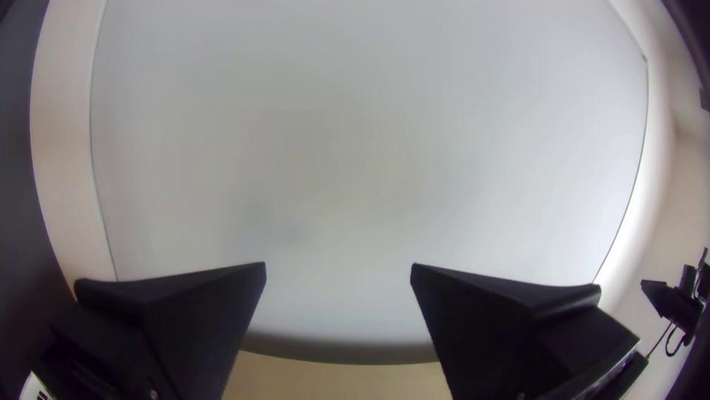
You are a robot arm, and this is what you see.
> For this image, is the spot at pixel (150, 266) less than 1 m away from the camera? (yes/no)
Yes.
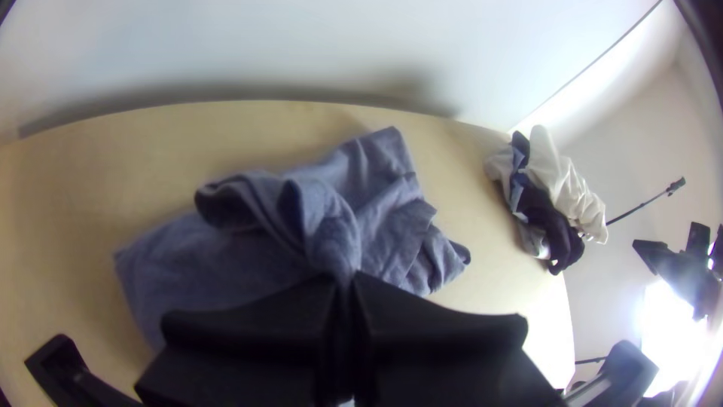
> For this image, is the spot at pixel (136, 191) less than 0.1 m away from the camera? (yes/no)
No.
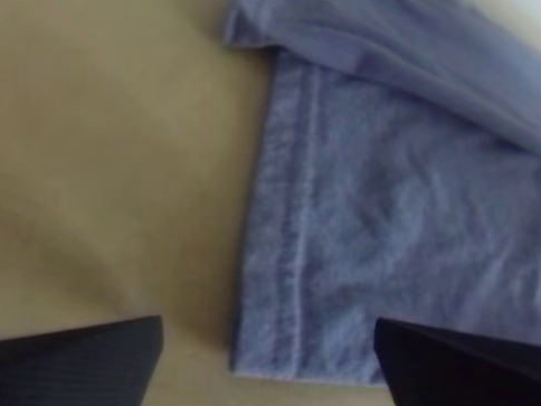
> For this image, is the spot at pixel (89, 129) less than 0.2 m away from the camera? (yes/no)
Yes.
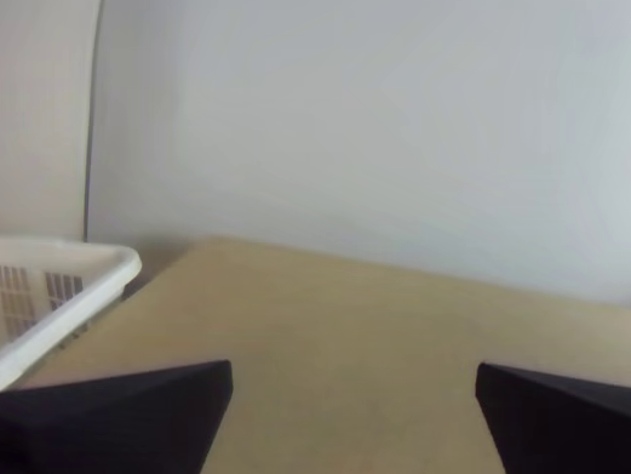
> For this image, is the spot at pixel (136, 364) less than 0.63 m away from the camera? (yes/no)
Yes.
